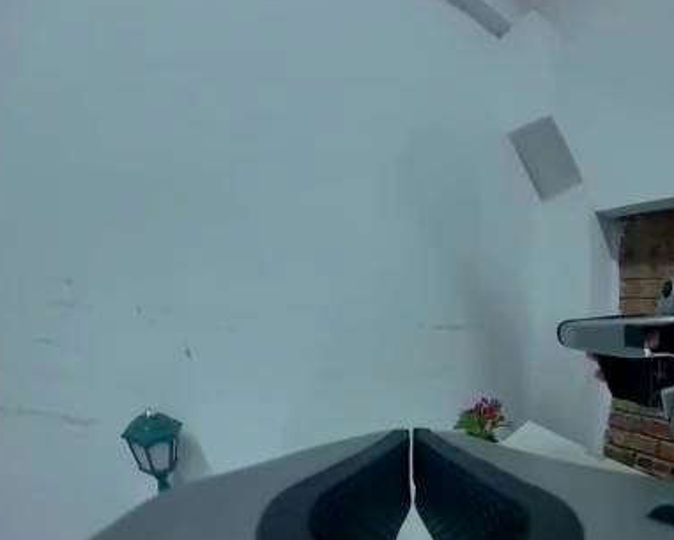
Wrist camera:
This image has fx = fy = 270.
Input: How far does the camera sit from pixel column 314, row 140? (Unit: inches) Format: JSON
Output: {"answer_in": 18.9}
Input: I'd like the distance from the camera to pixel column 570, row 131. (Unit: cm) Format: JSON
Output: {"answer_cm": 53.8}
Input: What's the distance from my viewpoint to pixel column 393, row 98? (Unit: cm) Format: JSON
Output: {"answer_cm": 54.6}
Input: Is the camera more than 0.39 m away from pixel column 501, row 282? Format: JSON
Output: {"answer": true}
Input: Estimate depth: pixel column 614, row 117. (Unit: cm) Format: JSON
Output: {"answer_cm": 46.4}
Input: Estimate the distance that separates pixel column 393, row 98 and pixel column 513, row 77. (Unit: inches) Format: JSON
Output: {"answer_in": 21.5}
